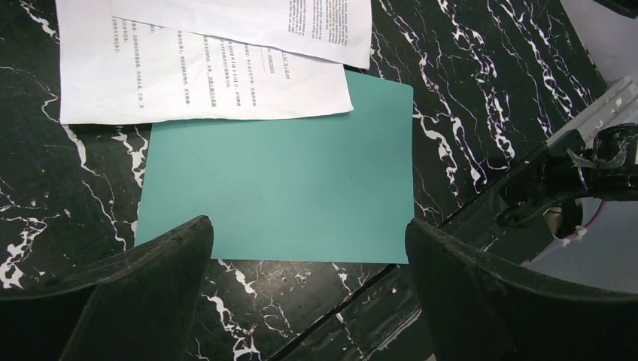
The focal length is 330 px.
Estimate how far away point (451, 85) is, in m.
0.463
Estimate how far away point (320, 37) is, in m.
0.402
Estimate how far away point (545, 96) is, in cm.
52.4
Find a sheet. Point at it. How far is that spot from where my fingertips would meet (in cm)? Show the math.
Where the fingertips would meet: at (307, 222), depth ≈ 14.9 cm
Sheet: at (147, 73), depth ≈ 33.2 cm
Forward = object depth - fingertip depth = 33.2 - 14.9 = 18.3 cm
Right of the fingertips ≈ -16.8 cm
Down from the fingertips ≈ -13.1 cm
Total distance = √(forward² + right² + down²) = √(18.3² + (-16.8)² + (-13.1)²) = 28.1 cm
